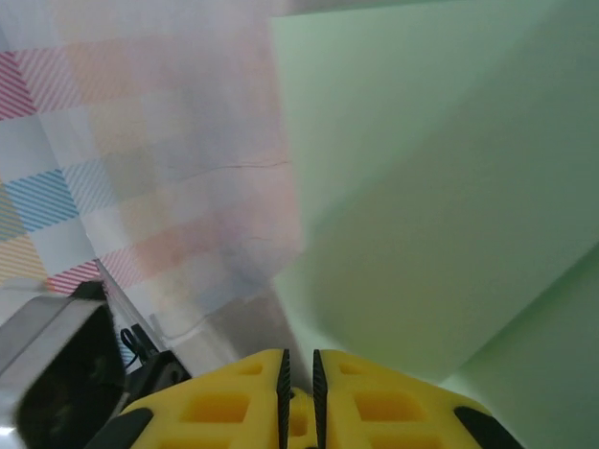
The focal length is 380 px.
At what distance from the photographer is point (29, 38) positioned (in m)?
0.359

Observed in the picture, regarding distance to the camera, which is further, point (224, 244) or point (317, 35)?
point (224, 244)

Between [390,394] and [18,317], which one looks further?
[18,317]

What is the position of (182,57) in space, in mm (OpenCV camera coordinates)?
(-42, -60, 135)

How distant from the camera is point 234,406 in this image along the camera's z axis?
69 mm

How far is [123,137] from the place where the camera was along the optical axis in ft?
0.768

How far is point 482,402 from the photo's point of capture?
87 mm

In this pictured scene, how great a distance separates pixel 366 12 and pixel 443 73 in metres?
0.020

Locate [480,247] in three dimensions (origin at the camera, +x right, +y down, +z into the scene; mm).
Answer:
(35, 4, 72)

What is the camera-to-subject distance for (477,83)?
0.061 m

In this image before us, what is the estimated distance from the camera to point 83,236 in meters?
0.666

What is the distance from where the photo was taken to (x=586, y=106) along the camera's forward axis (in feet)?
0.170

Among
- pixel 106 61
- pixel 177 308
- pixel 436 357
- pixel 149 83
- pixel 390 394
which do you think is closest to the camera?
pixel 390 394

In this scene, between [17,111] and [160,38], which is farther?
[17,111]

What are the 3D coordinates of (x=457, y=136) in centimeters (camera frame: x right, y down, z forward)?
(2.8, -1.6, 6.7)

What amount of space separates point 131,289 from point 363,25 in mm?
459

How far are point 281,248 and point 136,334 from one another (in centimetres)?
47.4

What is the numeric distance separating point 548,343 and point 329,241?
2.26 inches

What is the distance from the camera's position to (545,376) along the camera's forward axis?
0.235ft

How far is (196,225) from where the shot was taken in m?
0.190

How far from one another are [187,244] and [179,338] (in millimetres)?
162

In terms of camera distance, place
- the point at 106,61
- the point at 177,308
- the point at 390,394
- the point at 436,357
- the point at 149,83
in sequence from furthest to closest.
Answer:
the point at 177,308, the point at 106,61, the point at 149,83, the point at 436,357, the point at 390,394

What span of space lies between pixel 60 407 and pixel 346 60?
0.390ft
